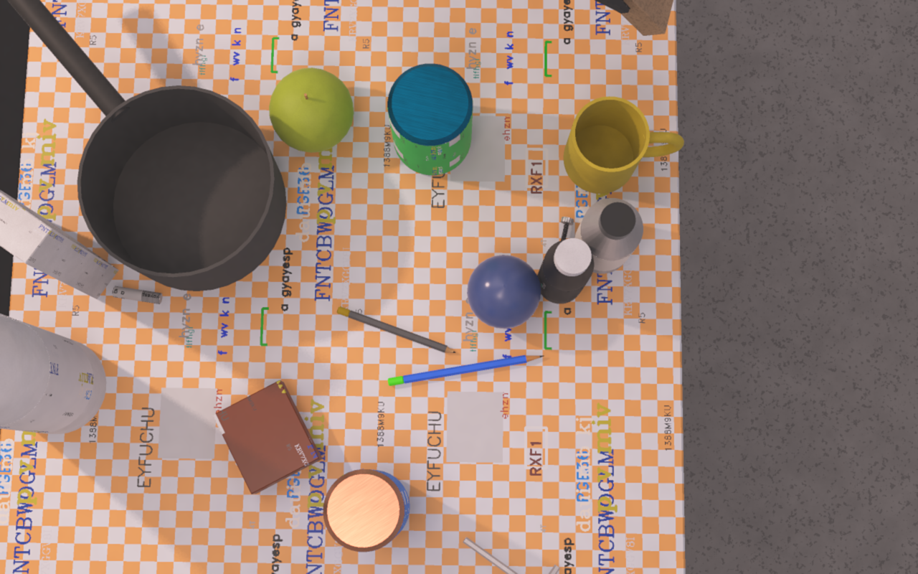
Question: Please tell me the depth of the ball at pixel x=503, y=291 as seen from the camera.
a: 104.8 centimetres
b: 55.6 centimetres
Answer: a: 104.8 centimetres

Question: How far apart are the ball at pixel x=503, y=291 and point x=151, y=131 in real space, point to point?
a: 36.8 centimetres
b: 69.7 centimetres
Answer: a: 36.8 centimetres

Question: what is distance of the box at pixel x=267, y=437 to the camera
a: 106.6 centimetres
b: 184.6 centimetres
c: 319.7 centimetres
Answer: a: 106.6 centimetres

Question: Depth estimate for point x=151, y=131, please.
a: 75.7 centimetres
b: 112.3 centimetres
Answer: b: 112.3 centimetres

